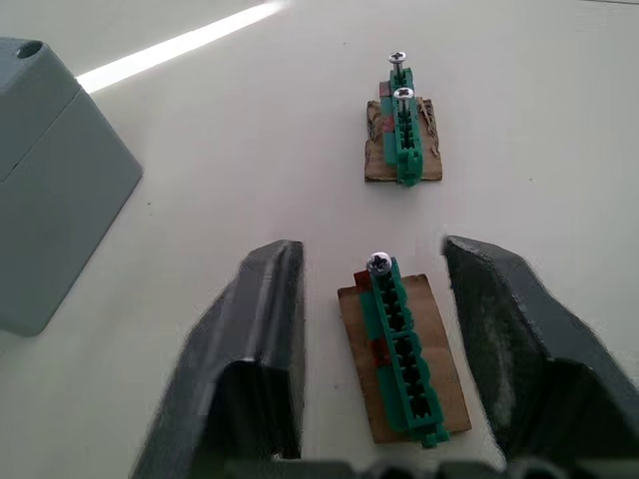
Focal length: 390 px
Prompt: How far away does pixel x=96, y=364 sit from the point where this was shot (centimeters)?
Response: 11.6 centimeters or so.

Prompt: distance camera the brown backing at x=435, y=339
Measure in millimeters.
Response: 105 millimeters.

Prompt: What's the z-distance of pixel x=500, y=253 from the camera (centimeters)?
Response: Maybe 8.0 centimeters.

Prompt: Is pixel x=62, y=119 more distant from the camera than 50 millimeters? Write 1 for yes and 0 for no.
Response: 1

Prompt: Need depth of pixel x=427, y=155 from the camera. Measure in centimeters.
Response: I'd say 14.0 centimeters.

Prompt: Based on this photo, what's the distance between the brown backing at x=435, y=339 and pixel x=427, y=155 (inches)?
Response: Looks like 2.6 inches.

